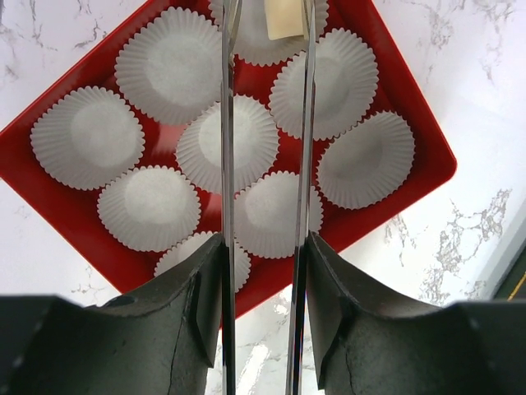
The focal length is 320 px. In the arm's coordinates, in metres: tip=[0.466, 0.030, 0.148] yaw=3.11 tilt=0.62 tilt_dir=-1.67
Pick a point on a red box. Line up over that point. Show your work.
Red box: pixel (68, 209)
Where the gripper would land: (259, 188)
Gap right in the image ≈ -0.141 m
Gap up in the image ≈ -0.010 m
Image right, in the arm's axes = (cos(yaw), sin(yaw)) = (cos(3.11), sin(3.11)) = (-1.000, 0.032)
Image up, in the arm's axes = (-sin(yaw), cos(yaw)) = (-0.032, -1.000)
Move = gap right × image right + gap up × image up = -0.141 × (-1.000, 0.032) + (-0.010) × (-0.032, -1.000) = (0.141, 0.005) m
Target = tip + move = (0.466, 0.030) + (0.141, 0.005) = (0.607, 0.035) m
Distance to move = √(0.141² + 0.005²) = 0.141 m
Lined up before the move (within 0.02 m)? 0.141 ≥ 0.02, so no
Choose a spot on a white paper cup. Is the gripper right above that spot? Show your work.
White paper cup: pixel (168, 66)
Where the gripper would land: (259, 188)
Gap right in the image ≈ -0.060 m
Gap up in the image ≈ 0.087 m
Image right, in the arm's axes = (cos(yaw), sin(yaw)) = (cos(3.11), sin(3.11)) = (-1.000, 0.032)
Image up, in the arm's axes = (-sin(yaw), cos(yaw)) = (-0.032, -1.000)
Move = gap right × image right + gap up × image up = -0.060 × (-1.000, 0.032) + 0.087 × (-0.032, -1.000) = (0.057, -0.089) m
Target = tip + move = (0.466, 0.030) + (0.057, -0.089) = (0.523, -0.059) m
Distance to move = √(0.057² + (-0.089)²) = 0.106 m
Lined up (within 0.02 m)? 0.106 ≥ 0.02, so no
